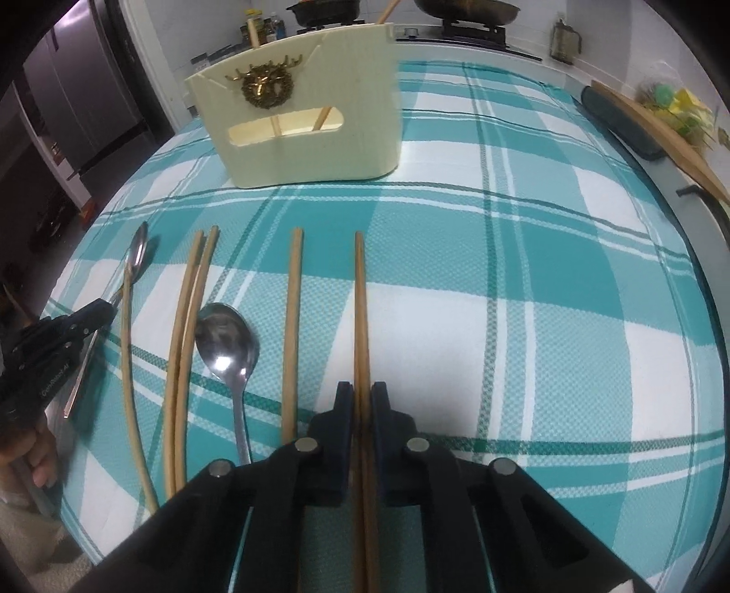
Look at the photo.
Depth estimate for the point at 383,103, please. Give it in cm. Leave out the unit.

15

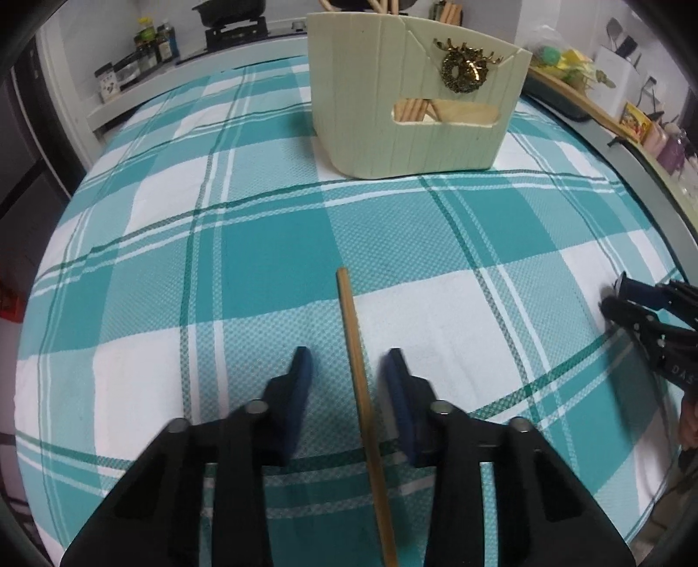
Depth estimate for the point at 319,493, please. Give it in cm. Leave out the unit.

9

